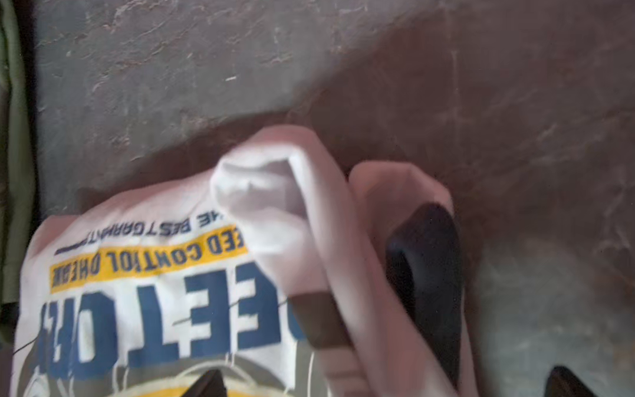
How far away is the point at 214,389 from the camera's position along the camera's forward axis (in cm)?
9.8

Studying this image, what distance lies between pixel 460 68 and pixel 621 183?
6.0 centimetres

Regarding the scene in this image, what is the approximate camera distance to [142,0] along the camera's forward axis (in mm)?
229

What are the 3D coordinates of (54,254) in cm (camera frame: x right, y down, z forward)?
(-10.9, 2.1, 19.2)

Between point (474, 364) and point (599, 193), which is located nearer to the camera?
point (599, 193)

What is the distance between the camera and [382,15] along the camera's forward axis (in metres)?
0.144

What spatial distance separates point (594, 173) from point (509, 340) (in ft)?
0.181

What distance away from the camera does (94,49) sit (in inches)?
10.02

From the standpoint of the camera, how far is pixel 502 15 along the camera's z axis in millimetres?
119

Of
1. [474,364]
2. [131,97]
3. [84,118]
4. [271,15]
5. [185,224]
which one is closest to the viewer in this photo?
[474,364]

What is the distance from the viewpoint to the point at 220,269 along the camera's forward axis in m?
0.144

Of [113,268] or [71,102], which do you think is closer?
[113,268]

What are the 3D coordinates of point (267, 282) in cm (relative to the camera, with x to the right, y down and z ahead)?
(-1.5, 2.5, 13.6)

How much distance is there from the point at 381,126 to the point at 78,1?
0.741 ft

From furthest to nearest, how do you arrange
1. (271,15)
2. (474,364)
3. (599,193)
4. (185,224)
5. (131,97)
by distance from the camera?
(131,97) → (271,15) → (185,224) → (474,364) → (599,193)

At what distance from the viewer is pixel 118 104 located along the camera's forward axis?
0.791 feet

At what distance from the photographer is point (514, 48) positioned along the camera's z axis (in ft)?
0.384

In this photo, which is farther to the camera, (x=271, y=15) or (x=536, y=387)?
(x=271, y=15)

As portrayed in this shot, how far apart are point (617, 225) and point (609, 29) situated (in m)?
0.054

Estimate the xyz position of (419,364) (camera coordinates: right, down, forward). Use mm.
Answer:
(28, 42, 107)

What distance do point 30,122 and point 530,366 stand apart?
1.069 ft

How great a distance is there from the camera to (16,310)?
27.7 cm

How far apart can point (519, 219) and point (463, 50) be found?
56 millimetres
